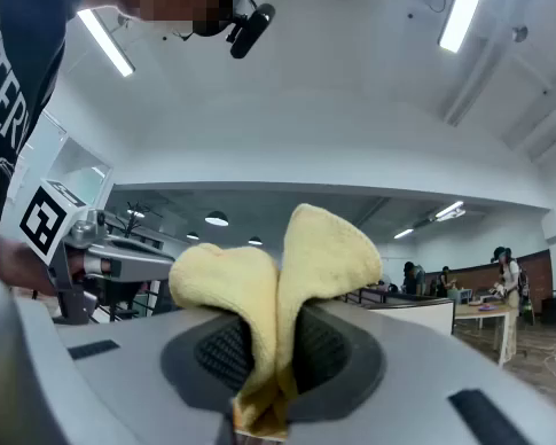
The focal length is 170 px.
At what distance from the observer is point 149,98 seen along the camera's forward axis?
7.170 feet

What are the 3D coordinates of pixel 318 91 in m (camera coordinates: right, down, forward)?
(0.582, -1.885, 2.057)

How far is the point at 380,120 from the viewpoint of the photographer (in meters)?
1.857

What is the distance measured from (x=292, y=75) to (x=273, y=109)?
574 millimetres

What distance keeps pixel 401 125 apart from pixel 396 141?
1.160 ft

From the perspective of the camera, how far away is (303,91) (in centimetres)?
208.3

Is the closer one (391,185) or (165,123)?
(391,185)

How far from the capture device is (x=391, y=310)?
1.223 metres

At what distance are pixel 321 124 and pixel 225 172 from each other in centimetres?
133.4

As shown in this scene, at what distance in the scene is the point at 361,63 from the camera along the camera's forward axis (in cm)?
154.9

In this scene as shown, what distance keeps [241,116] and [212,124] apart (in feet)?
1.423

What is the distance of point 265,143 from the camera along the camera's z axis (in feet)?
6.368

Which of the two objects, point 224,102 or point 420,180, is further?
point 224,102

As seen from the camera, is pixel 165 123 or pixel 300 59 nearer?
pixel 300 59

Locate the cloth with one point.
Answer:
(279, 270)

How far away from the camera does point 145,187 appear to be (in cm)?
215.5

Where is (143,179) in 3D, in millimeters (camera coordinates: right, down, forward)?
(-1933, -580, 2081)

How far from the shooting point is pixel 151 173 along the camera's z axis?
2091 mm
